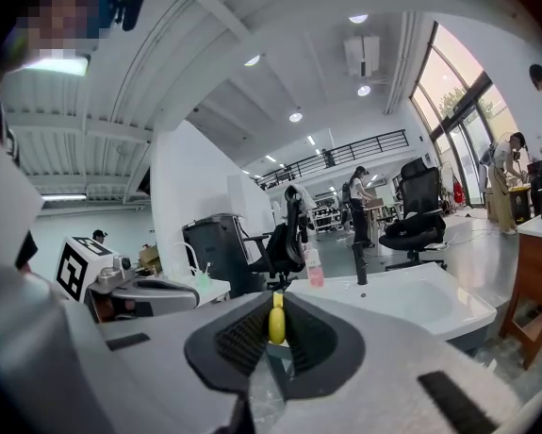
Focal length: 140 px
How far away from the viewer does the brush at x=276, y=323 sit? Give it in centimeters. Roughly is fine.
9cm

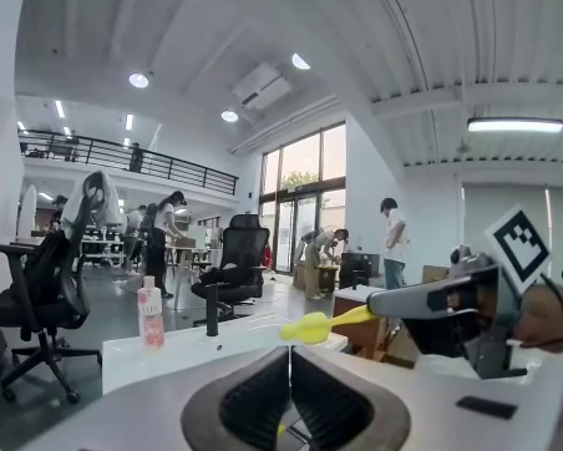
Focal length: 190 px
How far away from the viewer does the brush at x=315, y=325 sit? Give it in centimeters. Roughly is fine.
17cm

